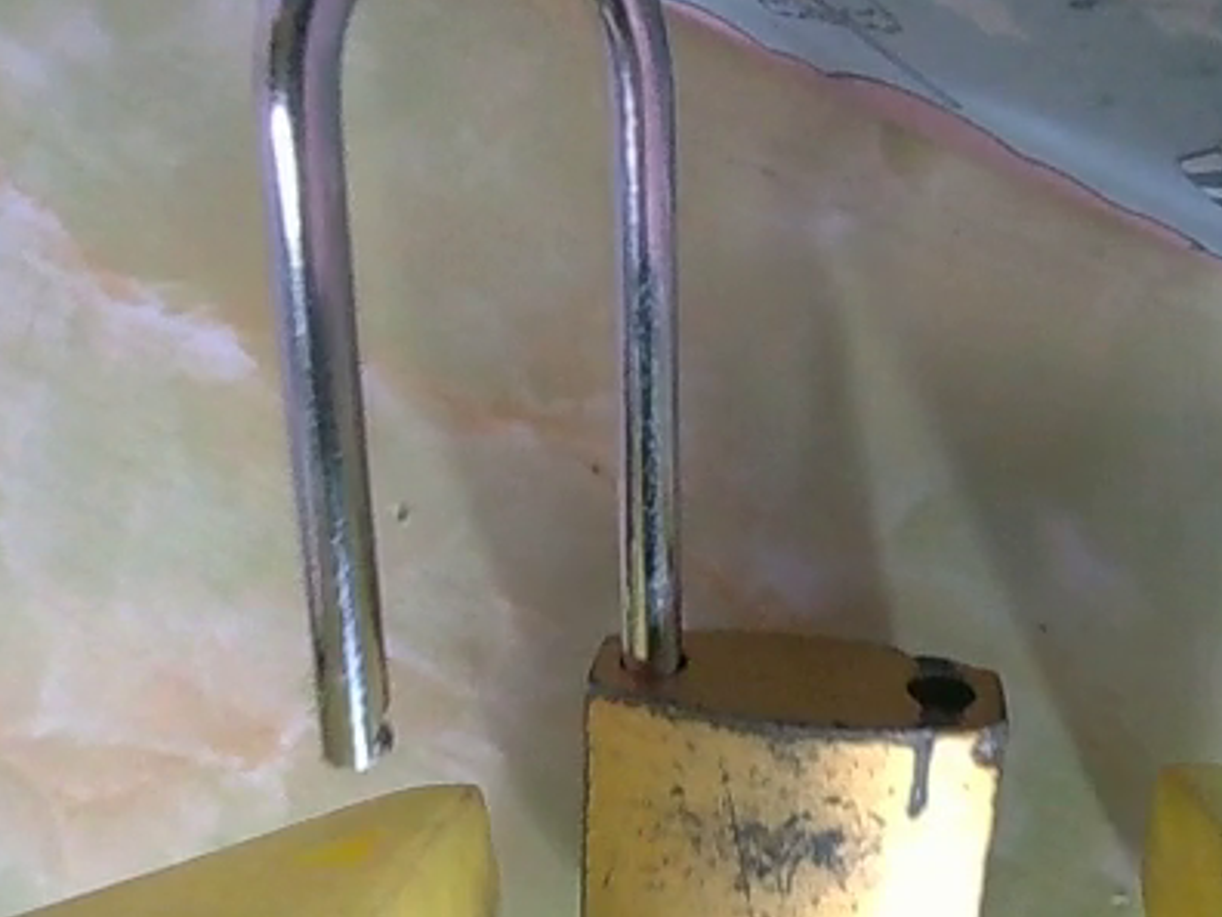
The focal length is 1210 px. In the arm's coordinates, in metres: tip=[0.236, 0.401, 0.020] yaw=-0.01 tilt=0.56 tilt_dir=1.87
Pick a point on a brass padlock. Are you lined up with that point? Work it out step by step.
Brass padlock: pixel (788, 841)
Spot straight below the gripper: (818, 834)
Gap right in the picture ≈ -0.001 m
Gap up in the picture ≈ 0.002 m
Picture right, in the arm's axes = (cos(yaw), sin(yaw)) = (cos(-0.01), sin(-0.01)) = (1.000, -0.010)
Picture up, in the arm's axes = (-sin(yaw), cos(yaw)) = (0.010, 1.000)
Move = gap right × picture right + gap up × picture up = -0.001 × (1.000, -0.010) + 0.002 × (0.010, 1.000) = (-0.001, 0.002) m
New position = tip + move = (0.236, 0.401) + (-0.001, 0.002) = (0.235, 0.403) m
Distance to move = √((-0.001)² + 0.002²) = 0.002 m
Lined up (within 0.02 m)? 0.002 < 0.02, so yes
